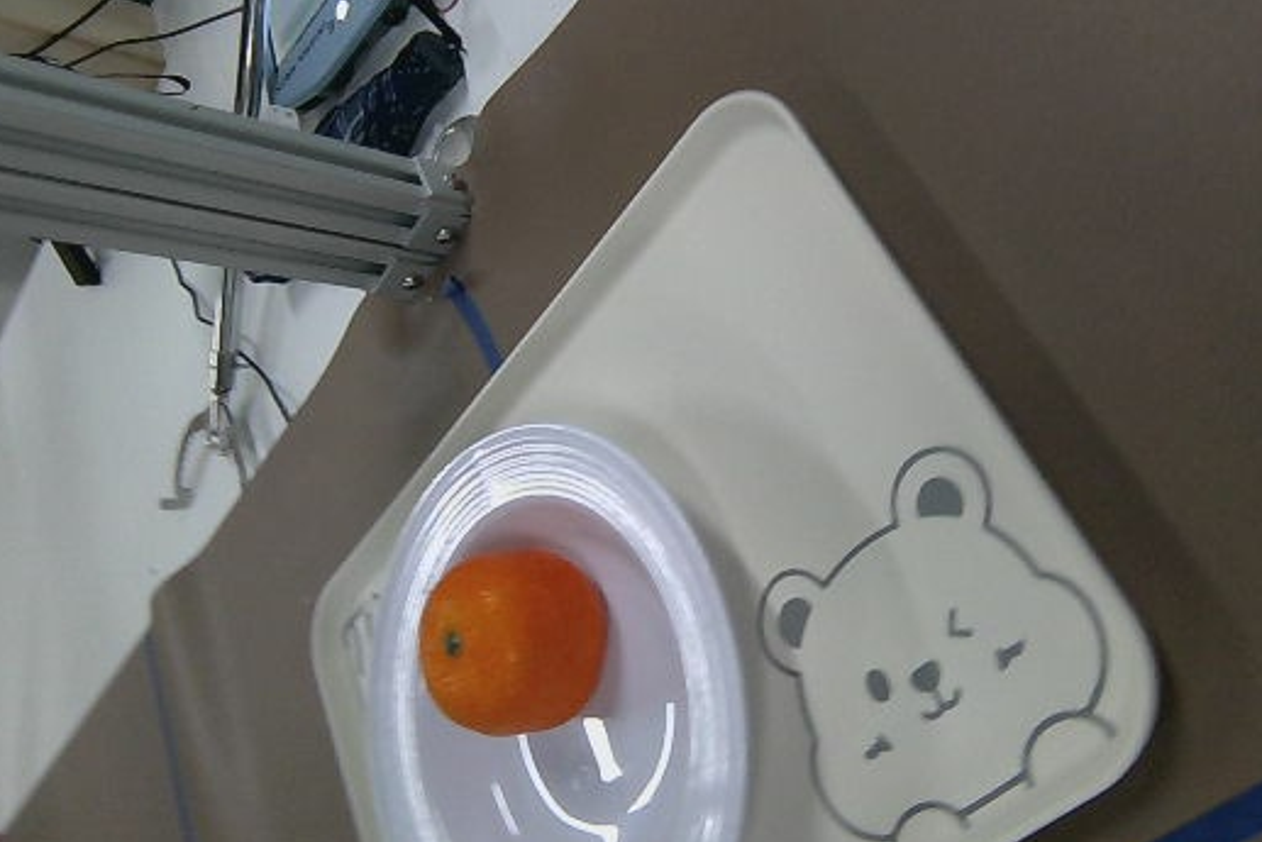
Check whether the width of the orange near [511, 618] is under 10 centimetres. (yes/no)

Yes

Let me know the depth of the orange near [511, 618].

16.4 inches

